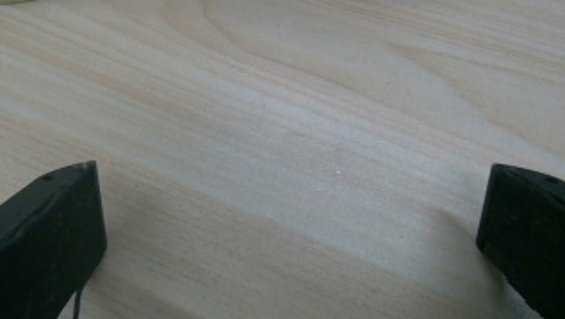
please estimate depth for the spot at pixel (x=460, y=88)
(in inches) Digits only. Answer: 4.8
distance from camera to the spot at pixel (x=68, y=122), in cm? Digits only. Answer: 10.8
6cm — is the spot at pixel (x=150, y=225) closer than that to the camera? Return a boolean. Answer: false
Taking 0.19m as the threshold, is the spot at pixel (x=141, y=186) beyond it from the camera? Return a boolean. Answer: false
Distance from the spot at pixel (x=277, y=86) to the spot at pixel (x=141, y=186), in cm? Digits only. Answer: 4.9
